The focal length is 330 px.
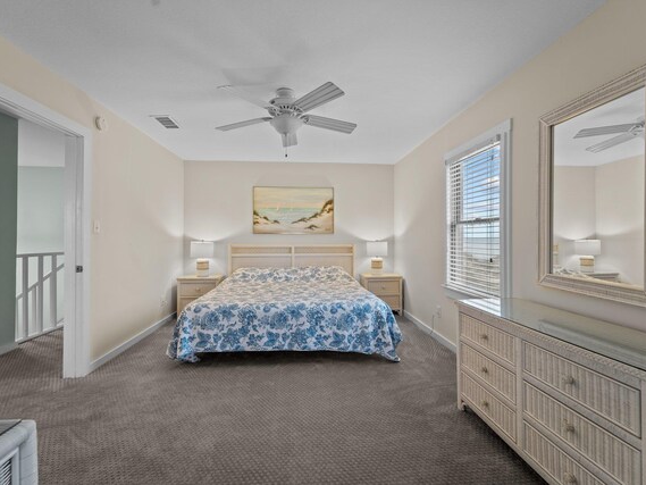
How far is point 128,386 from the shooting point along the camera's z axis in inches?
110

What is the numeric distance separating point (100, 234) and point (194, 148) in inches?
78.4

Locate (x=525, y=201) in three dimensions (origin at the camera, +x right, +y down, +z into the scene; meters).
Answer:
(1.49, -0.30, 2.46)

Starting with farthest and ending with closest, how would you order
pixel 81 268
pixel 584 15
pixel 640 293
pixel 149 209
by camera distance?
pixel 149 209 > pixel 81 268 > pixel 584 15 > pixel 640 293

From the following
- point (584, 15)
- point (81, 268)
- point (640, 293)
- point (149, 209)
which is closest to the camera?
point (640, 293)

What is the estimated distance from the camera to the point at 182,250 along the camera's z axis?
17.7 feet

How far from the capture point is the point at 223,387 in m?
2.78

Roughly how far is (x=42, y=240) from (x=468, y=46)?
6.93m

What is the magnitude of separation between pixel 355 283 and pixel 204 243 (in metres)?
2.38

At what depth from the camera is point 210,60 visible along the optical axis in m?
2.40

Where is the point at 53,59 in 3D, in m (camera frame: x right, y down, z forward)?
(-1.96, -1.33, 2.42)

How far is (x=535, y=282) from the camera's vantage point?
2.36 m

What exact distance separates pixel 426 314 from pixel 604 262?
268 cm

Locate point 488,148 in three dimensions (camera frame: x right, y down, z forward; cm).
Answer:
(146, -83, 294)

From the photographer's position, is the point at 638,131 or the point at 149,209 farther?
the point at 149,209

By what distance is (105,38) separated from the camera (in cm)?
215

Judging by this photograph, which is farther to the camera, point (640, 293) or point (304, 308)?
point (304, 308)

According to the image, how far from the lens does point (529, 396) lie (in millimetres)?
1689

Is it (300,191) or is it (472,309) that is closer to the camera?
(472,309)

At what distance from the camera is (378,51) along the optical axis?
229 centimetres

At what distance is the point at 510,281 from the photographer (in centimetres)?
264

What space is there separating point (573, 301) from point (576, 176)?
29.8 inches

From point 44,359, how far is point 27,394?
3.11ft
